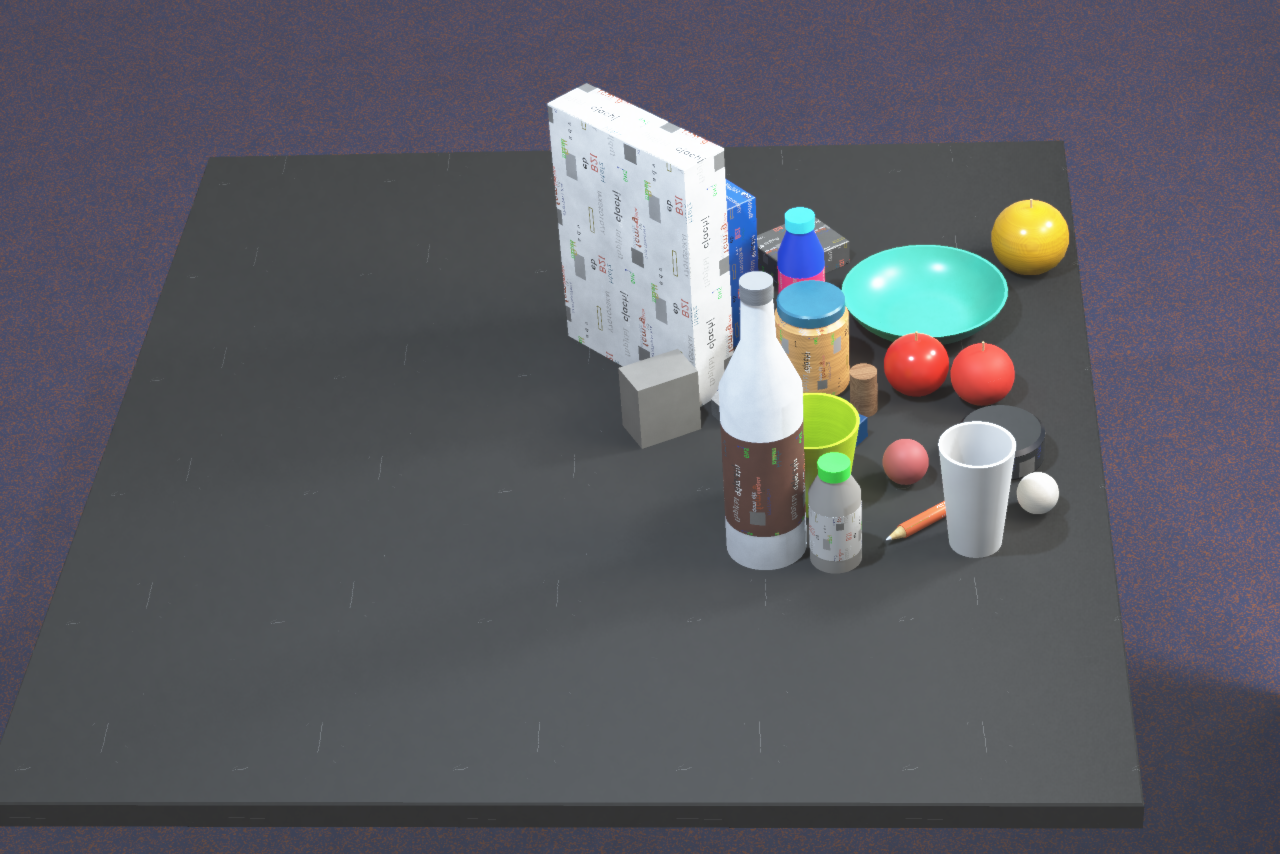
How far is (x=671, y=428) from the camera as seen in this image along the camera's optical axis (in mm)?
2725

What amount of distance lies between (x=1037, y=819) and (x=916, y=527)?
14.66 inches

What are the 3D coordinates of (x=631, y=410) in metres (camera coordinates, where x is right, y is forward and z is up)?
(-0.008, 2.716, 0.016)

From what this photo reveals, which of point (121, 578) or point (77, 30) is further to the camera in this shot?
point (77, 30)

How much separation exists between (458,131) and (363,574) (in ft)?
8.139

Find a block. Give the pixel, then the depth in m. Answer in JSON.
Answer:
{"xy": [660, 398], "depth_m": 2.697}

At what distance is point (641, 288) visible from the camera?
2745 millimetres

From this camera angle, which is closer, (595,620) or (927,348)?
(595,620)

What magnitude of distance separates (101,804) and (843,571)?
70.9cm

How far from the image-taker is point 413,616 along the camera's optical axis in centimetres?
253.7

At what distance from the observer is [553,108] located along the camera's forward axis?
271.4 centimetres

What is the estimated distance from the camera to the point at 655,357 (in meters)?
2.723

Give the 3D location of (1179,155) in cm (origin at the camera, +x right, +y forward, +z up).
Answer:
(94.1, 476.4, 47.4)

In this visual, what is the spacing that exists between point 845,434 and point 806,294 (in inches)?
7.22

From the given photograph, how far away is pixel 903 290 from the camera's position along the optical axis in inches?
114.45

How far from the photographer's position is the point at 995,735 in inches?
93.08

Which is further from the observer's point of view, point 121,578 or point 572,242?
point 572,242

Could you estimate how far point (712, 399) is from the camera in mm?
2747

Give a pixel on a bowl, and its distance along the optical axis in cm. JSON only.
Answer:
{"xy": [925, 292], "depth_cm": 290.6}
